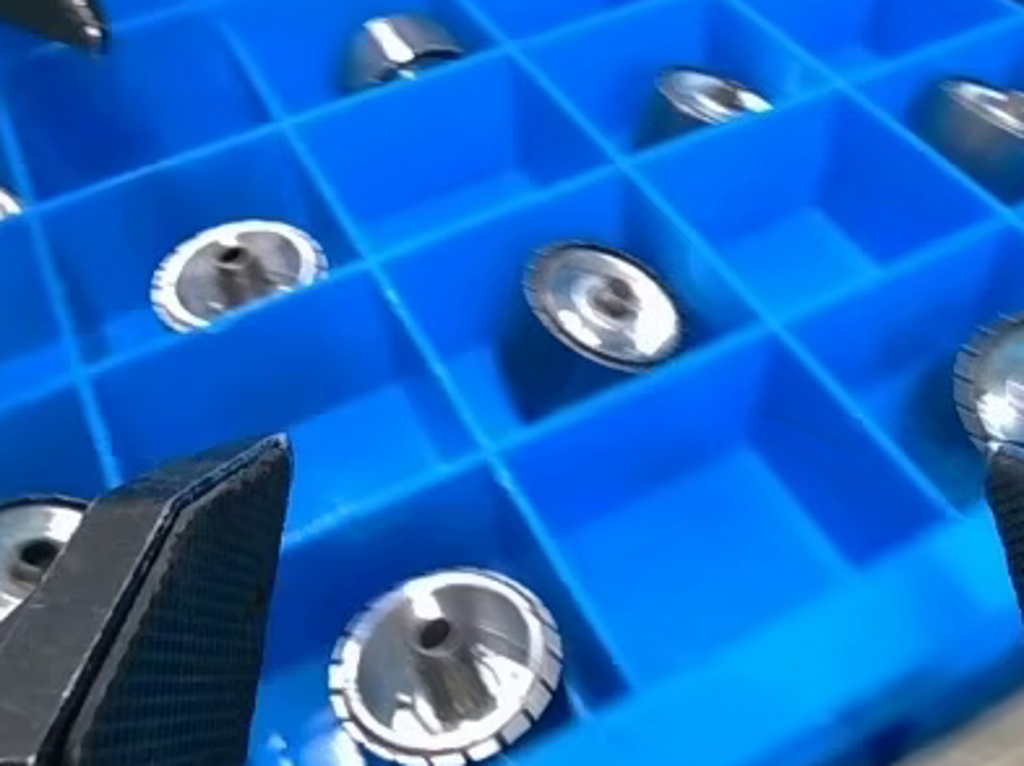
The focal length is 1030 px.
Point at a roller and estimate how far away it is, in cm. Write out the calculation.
Position in the image: (446, 660)
Opposite edges: (351, 733), (544, 605)
Size in pixels = √((544 − 351)² + (733 − 605)²) = 232 px
Physical size ≈ 3.4 cm
Distance = focal length × physical size / size in pixels = 1030 × 3.4 / 232 = 15.1 cm
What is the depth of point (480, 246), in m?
0.20
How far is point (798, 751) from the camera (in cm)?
12.0
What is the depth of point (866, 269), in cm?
22.5
